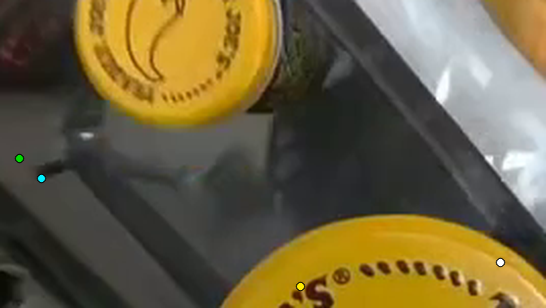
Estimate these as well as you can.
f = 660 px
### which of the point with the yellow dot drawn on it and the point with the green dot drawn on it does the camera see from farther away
The point with the green dot drawn on it is the more distant one.

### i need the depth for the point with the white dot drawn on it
Somewhere near 0.074 m.

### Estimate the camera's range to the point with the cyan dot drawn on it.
About 0.290 m.

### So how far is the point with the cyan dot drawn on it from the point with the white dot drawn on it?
~0.249 m

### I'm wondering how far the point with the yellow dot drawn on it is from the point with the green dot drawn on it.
My estimate is 0.237 m.

